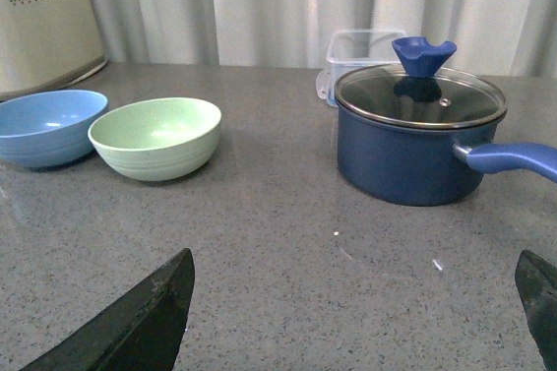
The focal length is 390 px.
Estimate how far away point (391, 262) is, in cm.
31.3
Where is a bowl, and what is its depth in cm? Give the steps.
Position in the image: (148, 153)
Edges: (90, 139), (218, 139)
Size in pixels = 218 - 90 = 128 px
Real size ≈ 12.4 cm
Distance = focal length · real size / size in pixels = 390 · 12.4 / 128 = 37.8 cm
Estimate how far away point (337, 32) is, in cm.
71.8
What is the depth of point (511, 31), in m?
0.695
